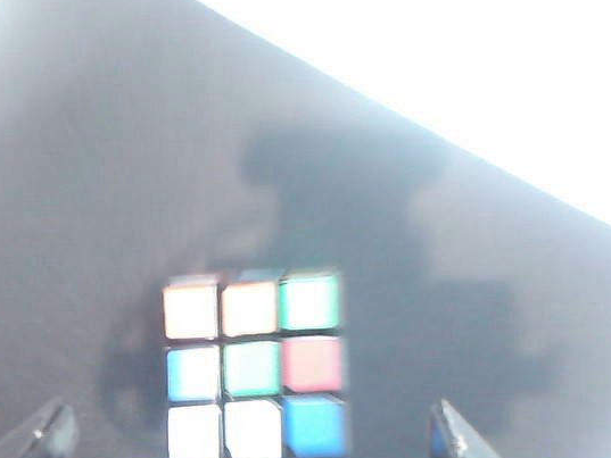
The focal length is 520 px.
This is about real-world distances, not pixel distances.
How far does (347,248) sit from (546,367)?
0.10m

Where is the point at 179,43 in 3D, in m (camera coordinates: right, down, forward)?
(-0.055, -0.081, 0.226)

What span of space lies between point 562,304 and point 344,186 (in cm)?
10.5

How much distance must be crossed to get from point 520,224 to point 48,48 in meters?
0.22

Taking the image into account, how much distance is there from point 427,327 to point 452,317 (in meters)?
0.01

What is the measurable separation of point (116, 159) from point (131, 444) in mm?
123

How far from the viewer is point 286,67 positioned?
22.6cm

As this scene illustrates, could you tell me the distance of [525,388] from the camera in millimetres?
222

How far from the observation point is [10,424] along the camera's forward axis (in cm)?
22.4

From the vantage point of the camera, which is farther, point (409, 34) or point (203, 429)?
point (409, 34)

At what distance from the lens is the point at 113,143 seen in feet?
0.74

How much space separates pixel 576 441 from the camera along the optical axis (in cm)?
22.2

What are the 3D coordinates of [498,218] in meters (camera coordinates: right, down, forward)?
(0.083, -0.004, 0.223)

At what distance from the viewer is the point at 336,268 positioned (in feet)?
0.73

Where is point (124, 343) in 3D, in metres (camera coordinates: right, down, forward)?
(-0.078, 0.049, 0.224)

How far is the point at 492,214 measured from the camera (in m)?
0.22

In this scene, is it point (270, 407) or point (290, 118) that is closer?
point (270, 407)

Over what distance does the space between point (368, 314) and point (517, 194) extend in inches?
3.24

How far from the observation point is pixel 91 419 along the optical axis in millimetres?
224

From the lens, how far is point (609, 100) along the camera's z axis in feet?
0.74

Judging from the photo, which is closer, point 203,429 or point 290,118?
point 203,429
